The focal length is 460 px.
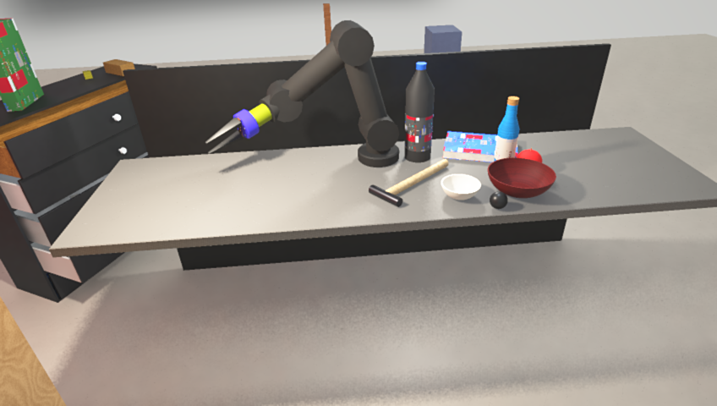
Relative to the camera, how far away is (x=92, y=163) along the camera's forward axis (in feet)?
6.305

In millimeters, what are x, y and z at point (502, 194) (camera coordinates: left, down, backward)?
(-386, -22, -1221)

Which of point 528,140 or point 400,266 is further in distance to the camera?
point 400,266

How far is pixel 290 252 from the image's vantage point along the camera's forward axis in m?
2.183

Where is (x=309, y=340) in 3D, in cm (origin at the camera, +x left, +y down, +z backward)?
(19.5, 54.1, -179.8)

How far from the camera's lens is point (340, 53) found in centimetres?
126.6

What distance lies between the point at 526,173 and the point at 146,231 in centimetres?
108.7

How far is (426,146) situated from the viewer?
147.2cm

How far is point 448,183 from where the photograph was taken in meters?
1.332

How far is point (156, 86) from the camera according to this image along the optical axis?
1.720 m

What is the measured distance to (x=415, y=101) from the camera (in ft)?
4.556

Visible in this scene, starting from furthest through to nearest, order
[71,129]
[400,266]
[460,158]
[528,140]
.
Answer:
[400,266]
[71,129]
[528,140]
[460,158]

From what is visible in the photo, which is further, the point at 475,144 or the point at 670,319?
the point at 670,319

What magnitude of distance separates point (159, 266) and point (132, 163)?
2.690 ft

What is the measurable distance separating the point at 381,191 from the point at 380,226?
0.424ft

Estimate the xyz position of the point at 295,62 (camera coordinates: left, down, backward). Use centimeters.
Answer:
(23.7, -53.0, -171.6)

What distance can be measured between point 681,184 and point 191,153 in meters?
1.720

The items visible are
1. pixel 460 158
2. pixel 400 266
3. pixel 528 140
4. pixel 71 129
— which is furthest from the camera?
pixel 400 266

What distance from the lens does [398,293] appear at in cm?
200.8

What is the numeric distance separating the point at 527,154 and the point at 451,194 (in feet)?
0.990

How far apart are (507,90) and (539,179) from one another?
64.8 cm

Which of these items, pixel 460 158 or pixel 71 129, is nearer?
pixel 460 158

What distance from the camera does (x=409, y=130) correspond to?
1451 millimetres
